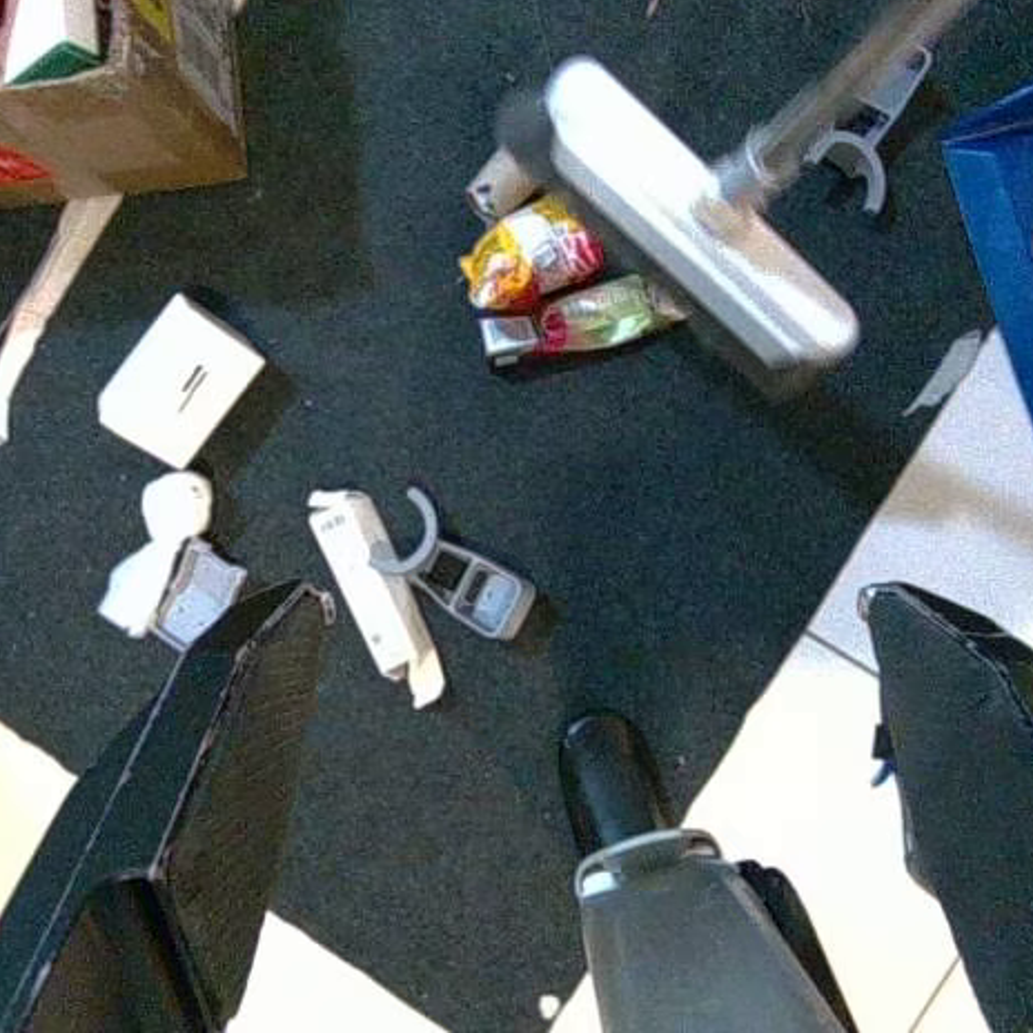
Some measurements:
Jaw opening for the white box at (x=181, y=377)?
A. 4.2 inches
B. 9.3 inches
A. 4.2 inches
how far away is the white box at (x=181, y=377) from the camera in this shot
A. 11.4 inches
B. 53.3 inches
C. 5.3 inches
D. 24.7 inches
D. 24.7 inches
